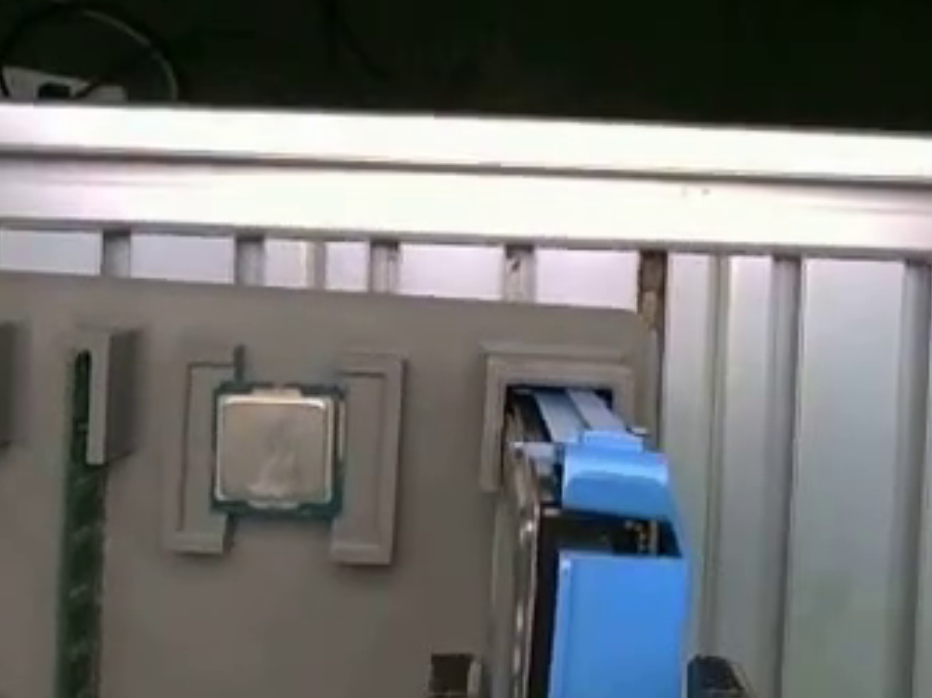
1. Would a block dropped immediately to the image-right of the disk crowd the space between the disk and the processor chip seen at [276, 449]?
No.
2. If this photo were flipped top-to-bottom, which side of the disk would the processor chip seen at [276, 449] be on: left or right?
Left.
3. If a lamp at the camera lit two equally pale objects, which would get more light, the processor chip seen at [276, 449] or the disk?
The disk.
4. With a depth crop keeping only points closer than some threshold, which of the processor chip seen at [276, 449] or the disk could be kept while the other is removed?
The disk.
